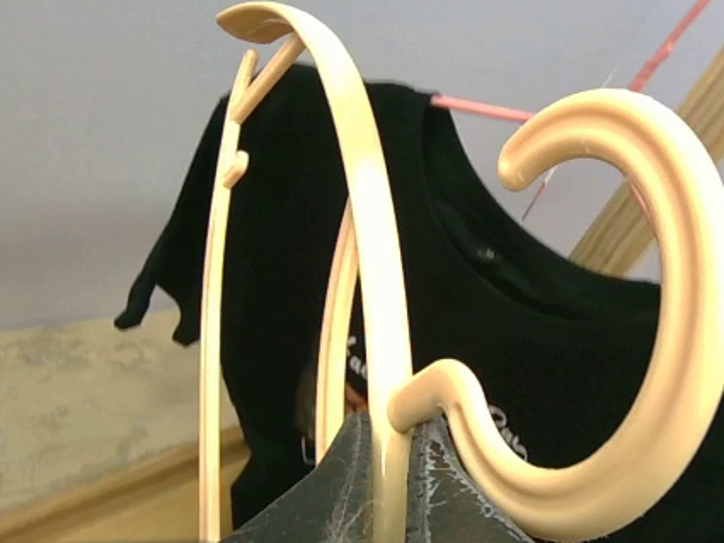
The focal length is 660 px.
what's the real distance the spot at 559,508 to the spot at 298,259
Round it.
Approximately 36 cm.

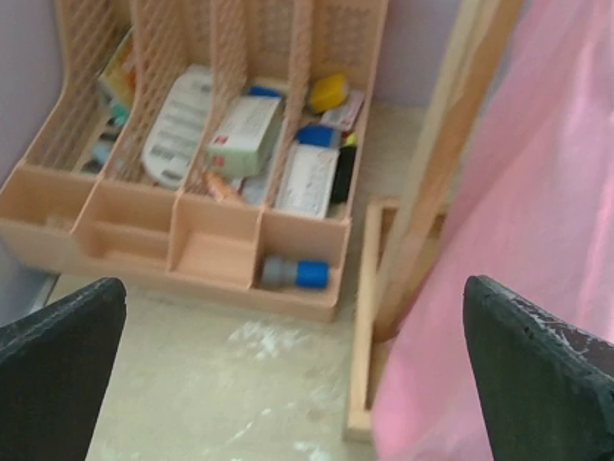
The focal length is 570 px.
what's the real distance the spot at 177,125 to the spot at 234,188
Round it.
Approximately 12 cm.

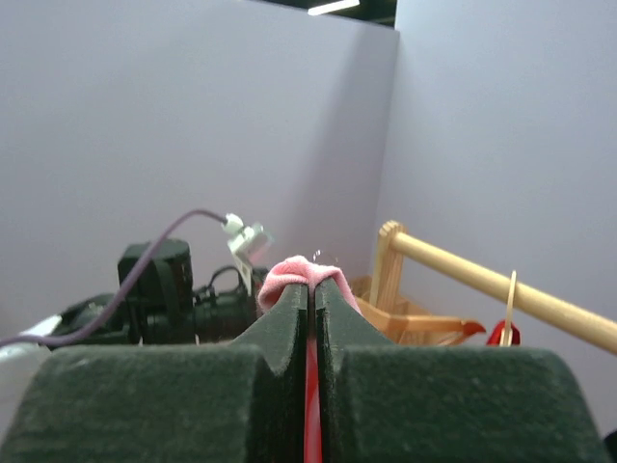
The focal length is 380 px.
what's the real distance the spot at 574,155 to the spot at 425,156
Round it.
Approximately 31 cm.

